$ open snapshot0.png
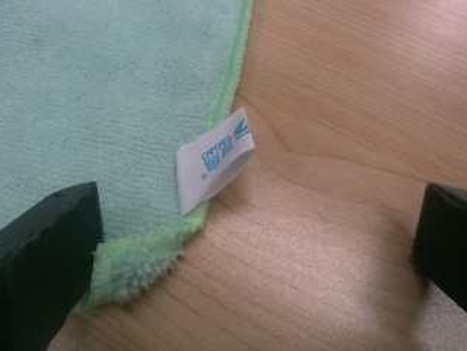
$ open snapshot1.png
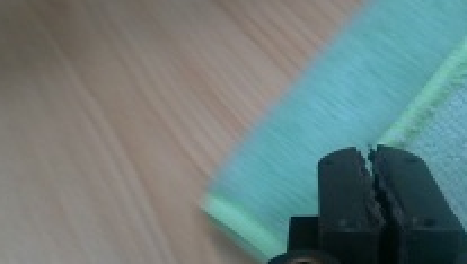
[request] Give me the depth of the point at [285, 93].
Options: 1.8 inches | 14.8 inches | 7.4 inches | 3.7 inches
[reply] 7.4 inches
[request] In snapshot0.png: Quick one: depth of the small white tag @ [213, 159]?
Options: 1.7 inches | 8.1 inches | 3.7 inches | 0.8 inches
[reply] 3.7 inches
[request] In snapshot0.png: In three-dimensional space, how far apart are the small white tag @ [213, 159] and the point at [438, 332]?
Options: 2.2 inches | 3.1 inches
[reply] 3.1 inches
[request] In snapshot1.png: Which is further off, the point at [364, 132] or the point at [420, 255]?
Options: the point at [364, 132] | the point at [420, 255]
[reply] the point at [364, 132]
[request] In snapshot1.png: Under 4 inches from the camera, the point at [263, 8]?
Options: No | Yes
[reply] No
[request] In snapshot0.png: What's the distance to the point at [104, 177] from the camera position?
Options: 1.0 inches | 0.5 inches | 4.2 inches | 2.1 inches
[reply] 4.2 inches
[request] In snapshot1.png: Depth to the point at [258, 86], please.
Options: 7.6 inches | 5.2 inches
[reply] 7.6 inches
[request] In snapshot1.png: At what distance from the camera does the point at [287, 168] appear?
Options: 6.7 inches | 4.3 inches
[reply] 6.7 inches
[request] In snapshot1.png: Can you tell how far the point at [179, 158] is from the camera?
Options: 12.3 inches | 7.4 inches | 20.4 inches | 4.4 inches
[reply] 7.4 inches
